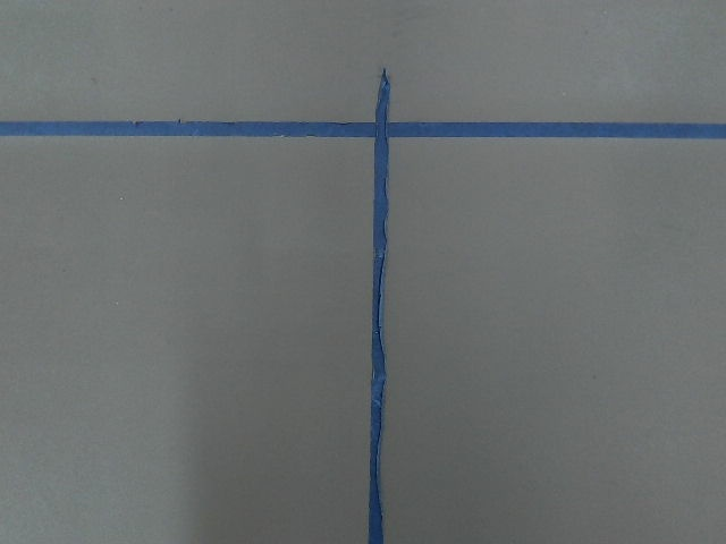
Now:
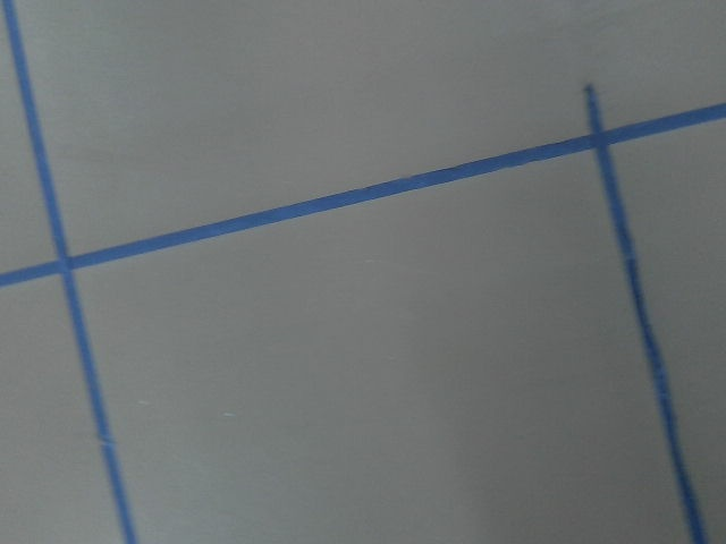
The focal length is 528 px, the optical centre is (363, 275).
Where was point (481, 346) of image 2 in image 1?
[214, 309]
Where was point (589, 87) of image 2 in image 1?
[385, 74]
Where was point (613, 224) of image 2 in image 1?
[373, 219]
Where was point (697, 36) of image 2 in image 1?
[500, 52]
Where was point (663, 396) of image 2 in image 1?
[379, 402]
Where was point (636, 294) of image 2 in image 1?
[379, 293]
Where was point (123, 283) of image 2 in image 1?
out of view
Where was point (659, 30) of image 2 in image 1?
[466, 36]
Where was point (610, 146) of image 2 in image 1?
[389, 139]
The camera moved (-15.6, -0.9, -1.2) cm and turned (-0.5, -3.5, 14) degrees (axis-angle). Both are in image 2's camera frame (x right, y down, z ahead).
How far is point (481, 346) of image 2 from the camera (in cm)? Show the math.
In image 1: (214, 309)
Lens distortion: small
Without the rotation = (214, 309) rotated by (0.5, 3.5, -14) degrees = (260, 335)
Shift in x = 260 - 481 = -221 px
Pixels from centre = 260 - 363 = -103 px
Depth = (focal length × move right - pixels from centre × move ahead) / shift = (528 × (-15.6) - (-103) × (-1.2)) / (-221) = (-8236.8 - 123.6) / (-221) = -8360.4 / (-221) = 37.8 cm
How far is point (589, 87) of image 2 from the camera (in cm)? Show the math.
In image 1: (385, 74)
Lens distortion: small
Without the rotation = (385, 74) rotated by (0.5, 3.5, -14) degrees = (367, 65)
Shift in x = 367 - 589 = -222 px
Pixels from centre = 367 - 363 = 4 px
Depth = (focal length × move right - pixels from centre × move ahead) / shift = (528 × (-15.6) - 4 × (-1.2)) / (-222) = (-8236.8 - (-4.8)) / (-222) = -8232 / (-222) = 37.1 cm
